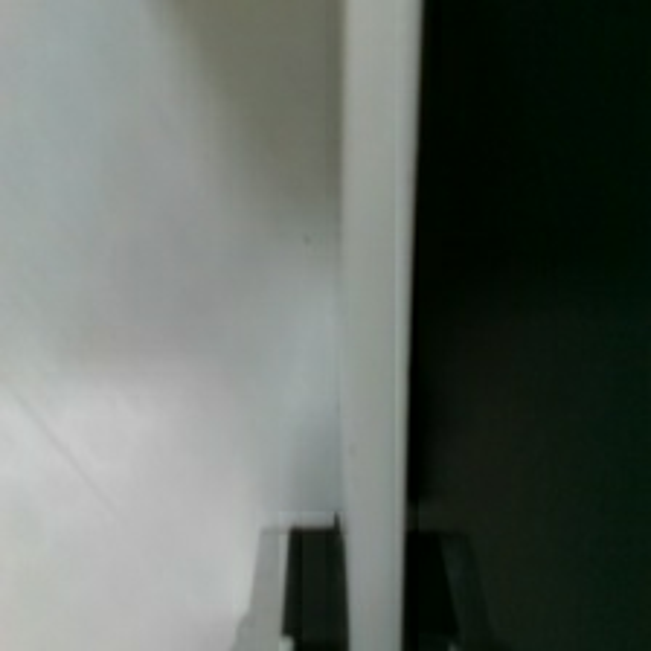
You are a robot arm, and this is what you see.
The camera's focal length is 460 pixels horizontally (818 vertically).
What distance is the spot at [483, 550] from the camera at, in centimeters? Roughly 7.6 cm from the viewpoint.
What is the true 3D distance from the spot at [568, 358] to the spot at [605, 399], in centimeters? Just about 0.8 cm.
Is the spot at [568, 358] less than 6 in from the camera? yes
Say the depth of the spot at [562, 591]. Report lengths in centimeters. Approximately 7.9 cm.
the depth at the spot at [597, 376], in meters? That's 0.070 m.
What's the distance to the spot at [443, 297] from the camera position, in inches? Close to 2.6 in.
